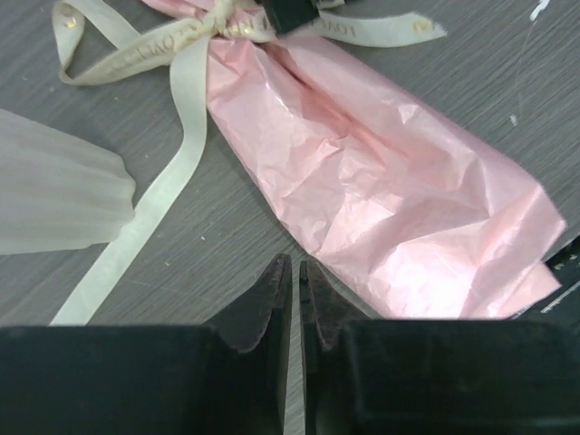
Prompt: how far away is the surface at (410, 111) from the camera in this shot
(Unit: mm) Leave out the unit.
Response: 243

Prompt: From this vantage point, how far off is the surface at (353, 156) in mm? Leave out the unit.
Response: 274

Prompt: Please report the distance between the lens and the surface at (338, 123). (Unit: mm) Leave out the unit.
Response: 272

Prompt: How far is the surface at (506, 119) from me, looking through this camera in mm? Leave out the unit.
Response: 288

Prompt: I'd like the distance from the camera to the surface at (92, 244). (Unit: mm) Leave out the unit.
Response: 294

